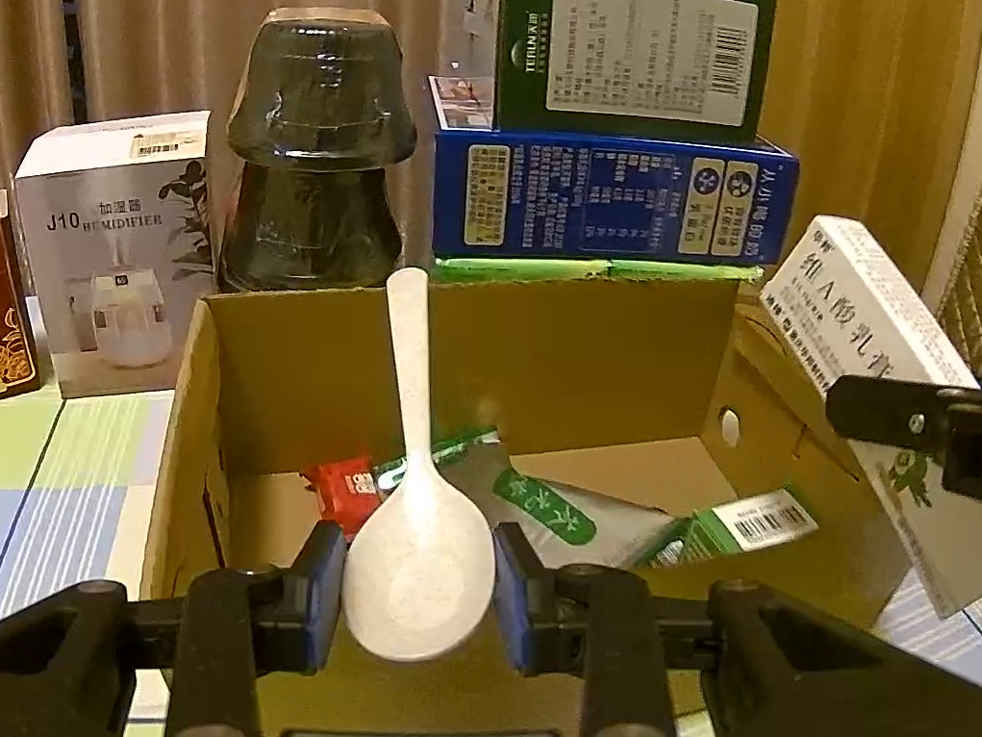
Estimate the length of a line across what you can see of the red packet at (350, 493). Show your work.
Actual size ≈ 3.6 cm
Edges: (320, 508), (375, 481)
Size in pixels = √((375 - 320)² + (508 - 481)²) = 61 px
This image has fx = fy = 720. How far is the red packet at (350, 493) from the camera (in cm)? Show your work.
Distance = focal length × actual size / size in pixels = 720 × 3.6 / 61 = 42.5 cm
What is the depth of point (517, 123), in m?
0.469
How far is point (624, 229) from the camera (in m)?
0.507
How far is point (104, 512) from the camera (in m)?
0.414
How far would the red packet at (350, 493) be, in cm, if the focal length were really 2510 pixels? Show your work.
Distance = focal length × actual size / size in pixels = 2510 × 3.6 / 61 = 148.1 cm
